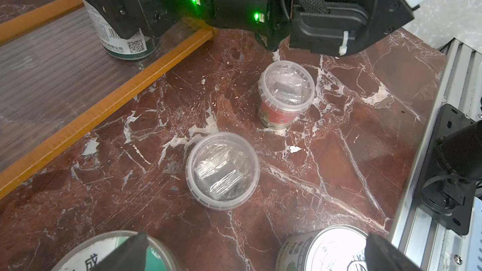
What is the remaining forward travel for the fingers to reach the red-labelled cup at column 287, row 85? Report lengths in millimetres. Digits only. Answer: 201
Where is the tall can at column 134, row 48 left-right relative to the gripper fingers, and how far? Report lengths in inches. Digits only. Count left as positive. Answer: 6.1
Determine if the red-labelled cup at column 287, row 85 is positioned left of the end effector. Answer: No.
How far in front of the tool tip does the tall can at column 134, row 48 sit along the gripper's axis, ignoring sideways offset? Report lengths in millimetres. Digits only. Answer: 237
